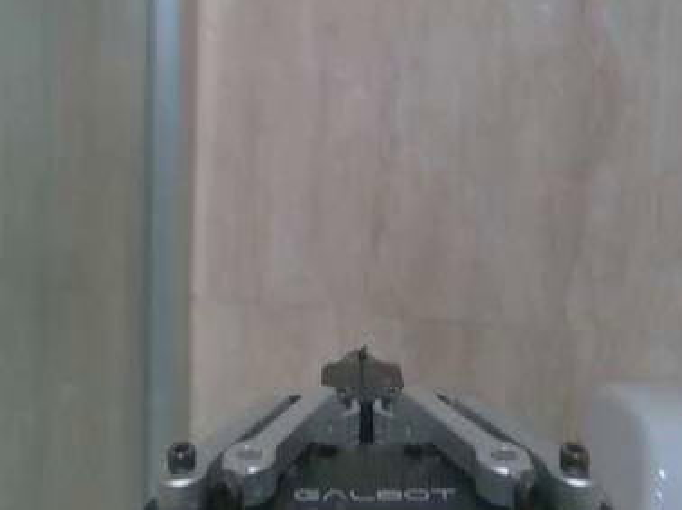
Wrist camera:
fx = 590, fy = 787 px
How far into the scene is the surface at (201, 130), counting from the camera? ~54.3cm.
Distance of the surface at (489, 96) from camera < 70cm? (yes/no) Yes.
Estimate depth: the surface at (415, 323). ~55.3cm.
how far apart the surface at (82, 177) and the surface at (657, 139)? ~52.1cm.
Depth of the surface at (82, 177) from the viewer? ~53.7cm.
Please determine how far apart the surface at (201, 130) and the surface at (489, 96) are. ~26.6cm.
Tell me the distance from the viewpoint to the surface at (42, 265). ~55.2cm.
